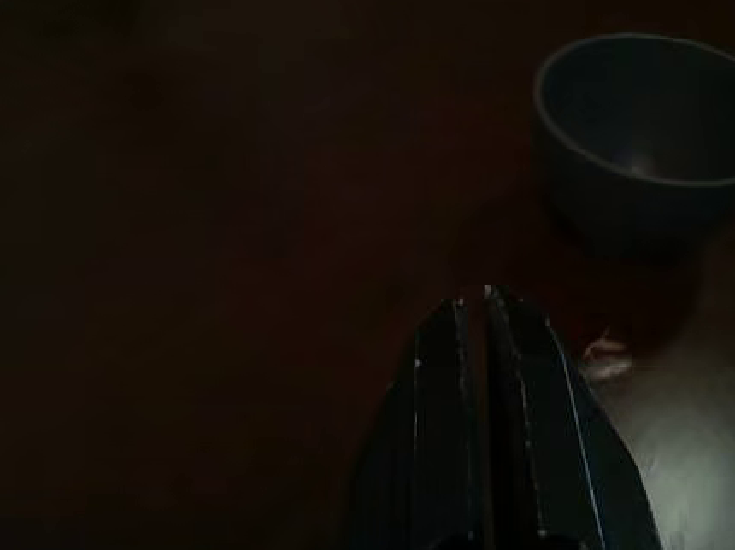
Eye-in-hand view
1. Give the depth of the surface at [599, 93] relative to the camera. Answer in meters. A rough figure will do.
0.26 m.
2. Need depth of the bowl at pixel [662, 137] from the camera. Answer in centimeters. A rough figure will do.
26 cm.
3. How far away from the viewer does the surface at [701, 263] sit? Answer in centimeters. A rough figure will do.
25 cm.
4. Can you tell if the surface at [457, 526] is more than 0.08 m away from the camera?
Nope.
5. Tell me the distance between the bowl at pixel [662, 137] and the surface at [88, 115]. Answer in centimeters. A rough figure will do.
26 cm.
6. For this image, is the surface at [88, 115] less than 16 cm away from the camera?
Nope.
